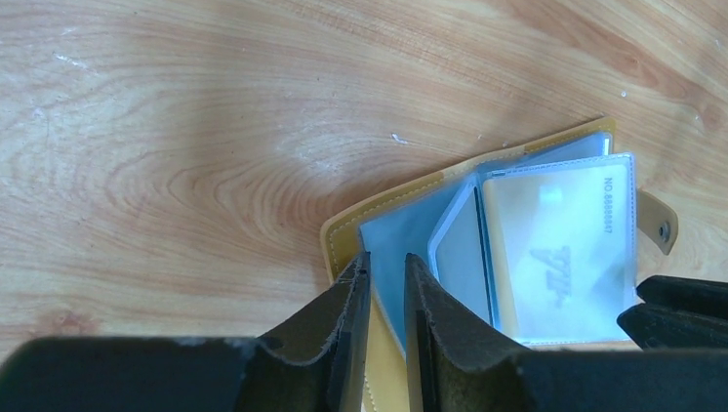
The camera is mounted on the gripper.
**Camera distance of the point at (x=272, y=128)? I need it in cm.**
14.3 cm

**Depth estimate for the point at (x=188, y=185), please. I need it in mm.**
138 mm

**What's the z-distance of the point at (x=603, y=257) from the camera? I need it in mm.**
170 mm

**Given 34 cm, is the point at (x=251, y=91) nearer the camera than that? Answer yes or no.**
yes

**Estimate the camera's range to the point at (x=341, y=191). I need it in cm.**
15.9 cm

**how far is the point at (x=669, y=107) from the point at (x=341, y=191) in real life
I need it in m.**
0.191 m

